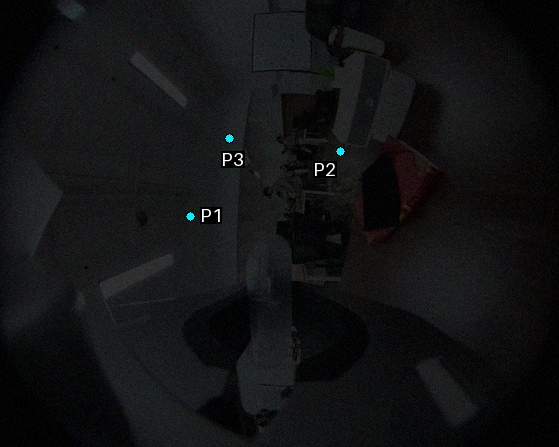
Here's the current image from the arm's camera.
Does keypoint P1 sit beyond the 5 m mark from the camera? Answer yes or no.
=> no
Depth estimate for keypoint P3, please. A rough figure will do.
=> around 2.7 m
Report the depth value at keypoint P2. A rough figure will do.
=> around 2.4 m
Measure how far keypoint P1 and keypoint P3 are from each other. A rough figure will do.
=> around 2.1 m
